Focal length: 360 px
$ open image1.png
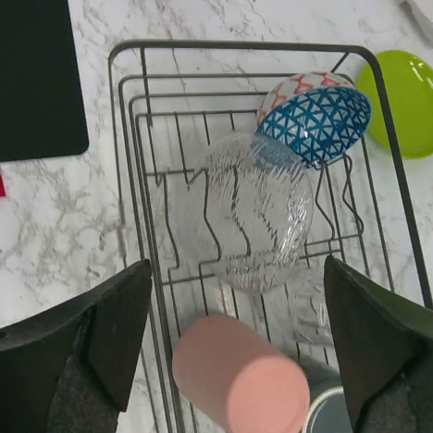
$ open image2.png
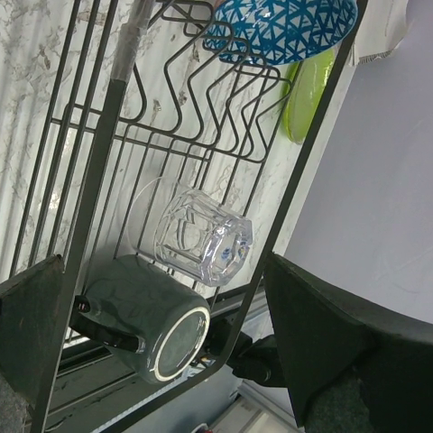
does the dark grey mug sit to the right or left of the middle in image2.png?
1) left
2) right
1
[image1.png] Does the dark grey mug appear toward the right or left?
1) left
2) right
2
